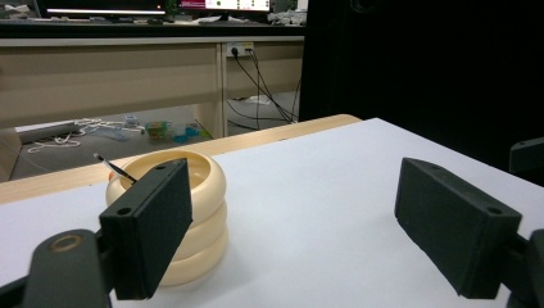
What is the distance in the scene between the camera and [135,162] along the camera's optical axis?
26.2 cm

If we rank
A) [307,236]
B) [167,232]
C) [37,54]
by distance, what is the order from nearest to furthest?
[167,232]
[307,236]
[37,54]

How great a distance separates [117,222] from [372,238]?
0.31m

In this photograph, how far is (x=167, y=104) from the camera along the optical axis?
159.6 cm

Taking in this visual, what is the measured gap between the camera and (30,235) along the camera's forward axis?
11.61 inches

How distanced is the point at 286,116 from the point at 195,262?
1.94 m

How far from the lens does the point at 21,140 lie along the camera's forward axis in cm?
170.8

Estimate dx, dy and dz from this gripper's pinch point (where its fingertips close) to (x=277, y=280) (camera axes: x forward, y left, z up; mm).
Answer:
(154, 4, -115)

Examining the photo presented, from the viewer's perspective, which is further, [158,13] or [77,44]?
[158,13]

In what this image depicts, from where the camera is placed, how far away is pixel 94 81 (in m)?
1.34

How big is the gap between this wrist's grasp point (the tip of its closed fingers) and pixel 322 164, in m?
0.36

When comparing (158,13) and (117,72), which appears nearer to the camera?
(117,72)

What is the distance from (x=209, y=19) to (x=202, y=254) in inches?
72.40

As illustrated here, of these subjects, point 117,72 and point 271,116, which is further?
point 271,116

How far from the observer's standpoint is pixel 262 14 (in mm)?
1932

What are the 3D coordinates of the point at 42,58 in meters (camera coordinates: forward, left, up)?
(1.201, 0.993, 0.415)

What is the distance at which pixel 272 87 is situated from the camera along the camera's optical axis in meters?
1.93

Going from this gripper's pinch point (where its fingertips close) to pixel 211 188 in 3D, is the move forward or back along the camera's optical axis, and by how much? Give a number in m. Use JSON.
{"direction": "forward", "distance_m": 0.123}

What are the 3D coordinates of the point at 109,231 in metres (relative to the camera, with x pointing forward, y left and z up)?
(0.064, 0.037, -0.018)

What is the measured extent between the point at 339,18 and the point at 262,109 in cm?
88.4

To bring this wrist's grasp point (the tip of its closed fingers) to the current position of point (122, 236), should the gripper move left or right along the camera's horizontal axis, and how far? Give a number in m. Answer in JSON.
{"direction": "left", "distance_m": 0.045}

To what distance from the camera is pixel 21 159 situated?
156.2 cm

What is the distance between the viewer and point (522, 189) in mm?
436

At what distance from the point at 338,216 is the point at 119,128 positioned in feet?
6.73

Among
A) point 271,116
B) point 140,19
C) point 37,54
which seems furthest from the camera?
point 271,116

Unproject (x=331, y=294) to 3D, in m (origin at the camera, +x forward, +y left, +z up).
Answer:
(0.256, -0.057, -0.131)

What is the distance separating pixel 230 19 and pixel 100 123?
4.016 feet
